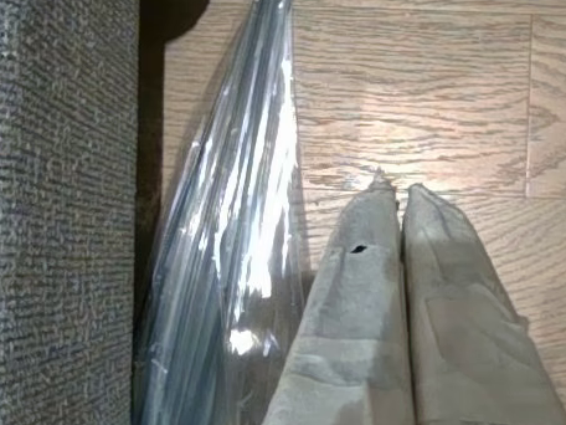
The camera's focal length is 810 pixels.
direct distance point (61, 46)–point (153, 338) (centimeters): 25
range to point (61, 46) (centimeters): 35
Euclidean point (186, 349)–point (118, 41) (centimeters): 20
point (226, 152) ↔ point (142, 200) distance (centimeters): 8
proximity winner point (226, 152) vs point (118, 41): point (118, 41)
